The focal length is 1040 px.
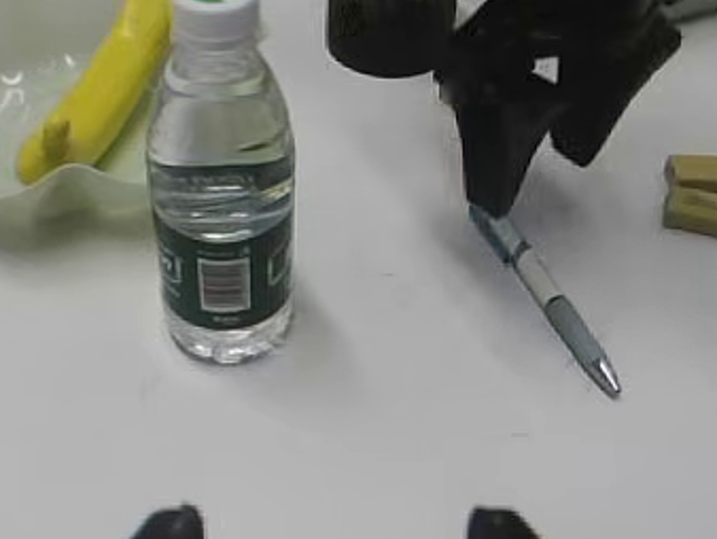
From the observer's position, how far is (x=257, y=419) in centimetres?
43.8

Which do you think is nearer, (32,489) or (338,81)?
(32,489)

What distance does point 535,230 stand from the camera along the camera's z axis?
0.533 m

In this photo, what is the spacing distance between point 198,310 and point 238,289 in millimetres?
21

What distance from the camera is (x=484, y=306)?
0.493 m

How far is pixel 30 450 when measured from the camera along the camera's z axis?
1.377ft

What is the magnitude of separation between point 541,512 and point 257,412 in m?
0.123

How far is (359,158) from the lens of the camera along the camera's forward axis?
568mm

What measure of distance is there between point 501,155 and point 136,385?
0.183 m

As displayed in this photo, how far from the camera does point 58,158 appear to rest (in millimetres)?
493

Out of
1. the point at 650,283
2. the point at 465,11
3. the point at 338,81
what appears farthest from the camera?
the point at 465,11

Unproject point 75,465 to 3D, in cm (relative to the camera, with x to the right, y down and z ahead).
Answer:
(-11.5, 8.0, 41.6)

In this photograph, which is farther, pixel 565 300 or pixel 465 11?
pixel 465 11

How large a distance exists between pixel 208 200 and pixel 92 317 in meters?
0.117

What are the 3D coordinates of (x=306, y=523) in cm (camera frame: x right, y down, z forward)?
(-2.0, 9.9, 40.4)

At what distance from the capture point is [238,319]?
0.434 metres

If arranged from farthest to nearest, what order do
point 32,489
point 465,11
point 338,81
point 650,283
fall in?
1. point 465,11
2. point 338,81
3. point 650,283
4. point 32,489

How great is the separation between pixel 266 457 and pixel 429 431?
0.070m

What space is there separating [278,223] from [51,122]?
15.2 cm

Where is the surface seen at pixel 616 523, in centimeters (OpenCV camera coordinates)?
(10.1, 10.0, 41.3)

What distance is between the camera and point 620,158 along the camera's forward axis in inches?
22.77

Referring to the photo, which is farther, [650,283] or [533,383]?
[650,283]

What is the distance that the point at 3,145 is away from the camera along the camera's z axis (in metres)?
0.561
